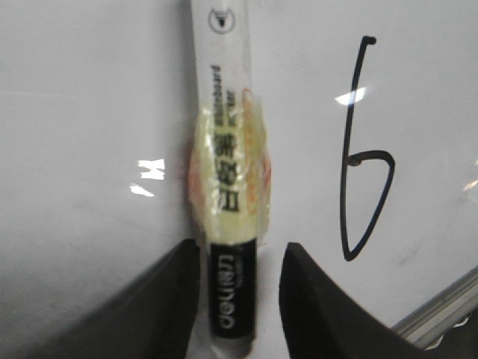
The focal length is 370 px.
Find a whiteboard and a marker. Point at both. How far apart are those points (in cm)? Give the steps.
Whiteboard: pixel (98, 93), depth ≈ 9.3 cm
Marker: pixel (229, 171), depth ≈ 9.5 cm
Difference across the image ≈ 3.8 cm
Depth difference = 9.5 - 9.3 = 0.2 cm
Total distance = √(difference across the image² + depth difference²) = √(3.8² + 0.2²) = 3.8 cm
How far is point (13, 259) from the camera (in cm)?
9.2
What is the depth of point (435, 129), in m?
0.170
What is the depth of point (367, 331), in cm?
7.4
